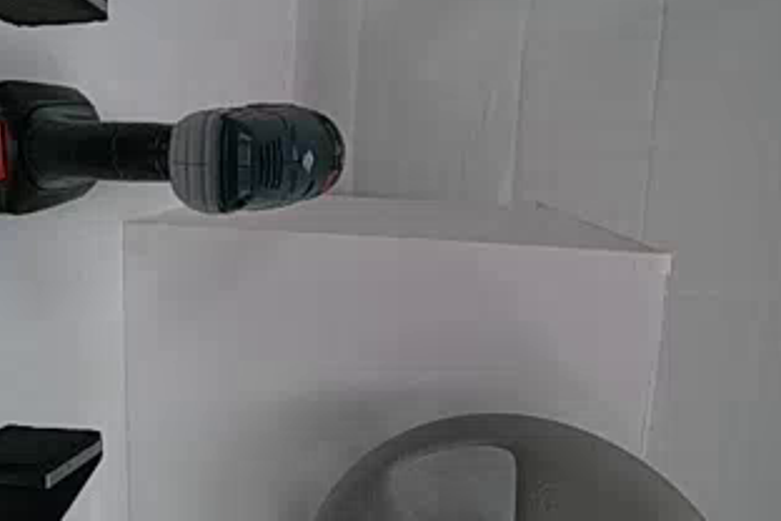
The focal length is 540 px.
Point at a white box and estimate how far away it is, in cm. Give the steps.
Pixel: (339, 321)
Opposite edges: (129, 363), (657, 350)
Span in pixels = √((657 - 129)² + (363 - 350)²) = 528 px
Physical span ≈ 39.8 cm
Distance = focal length · physical span / span in pixels = 540 · 39.8 / 528 = 40.7 cm
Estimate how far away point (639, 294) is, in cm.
38.5
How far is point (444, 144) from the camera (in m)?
0.96
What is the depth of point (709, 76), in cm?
91.2
